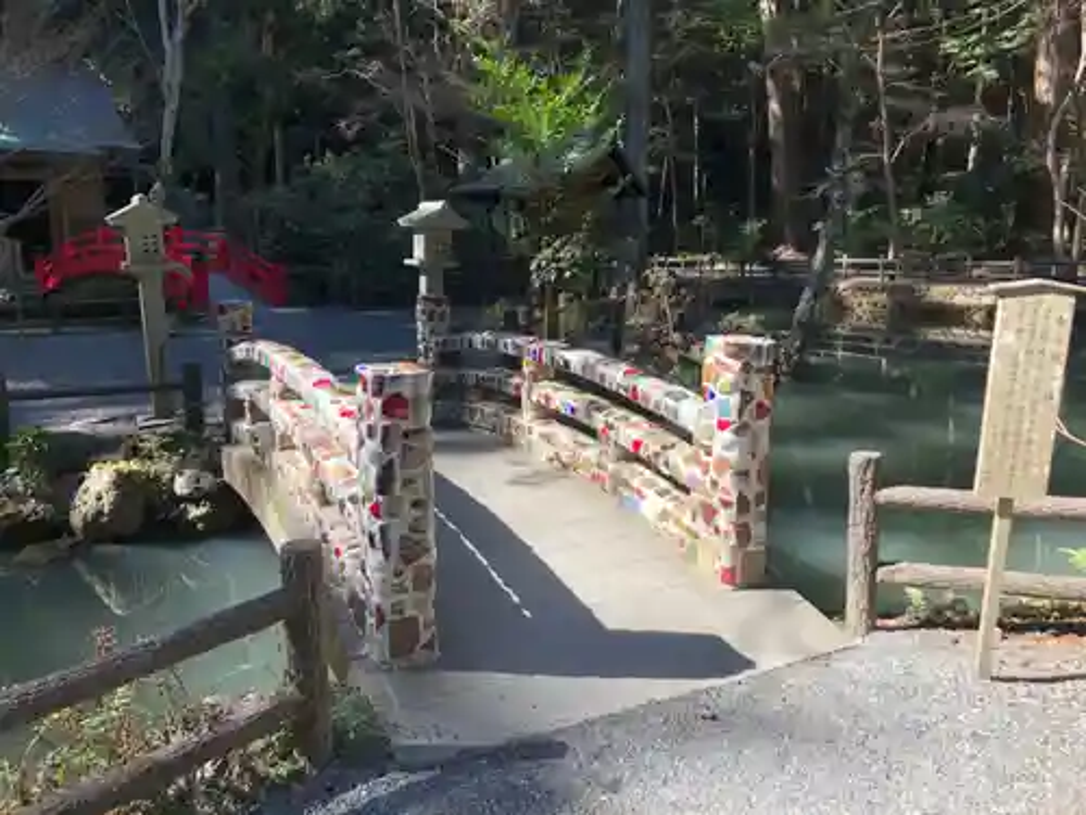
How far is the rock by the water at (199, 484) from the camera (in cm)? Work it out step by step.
Endpoints: (172, 483), (220, 483)
Real size ≈ 36.4 cm
Size in pixels = 220 - 172 = 48 px
Focal length ≈ 1120 px
Distance = focal length * real size / size in pixels = 1120 * 36.4 / 48 = 849.3 cm
